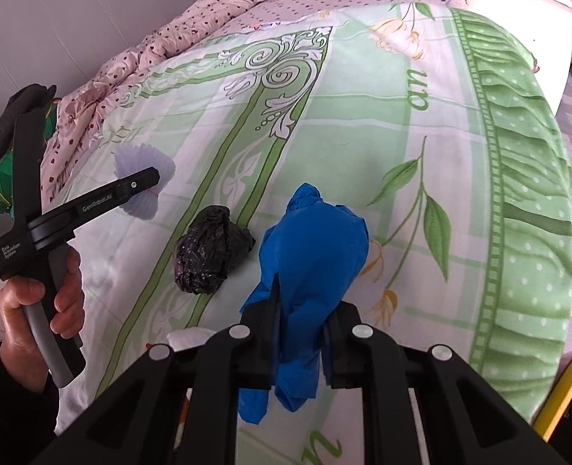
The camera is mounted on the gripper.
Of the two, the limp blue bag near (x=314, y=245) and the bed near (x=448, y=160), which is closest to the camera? limp blue bag
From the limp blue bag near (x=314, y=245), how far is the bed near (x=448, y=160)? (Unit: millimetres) 162
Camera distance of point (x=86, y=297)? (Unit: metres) 0.285
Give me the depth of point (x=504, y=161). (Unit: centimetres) 16.3
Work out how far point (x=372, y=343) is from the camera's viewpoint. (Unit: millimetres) 70
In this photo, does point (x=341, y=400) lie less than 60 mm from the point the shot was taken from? no
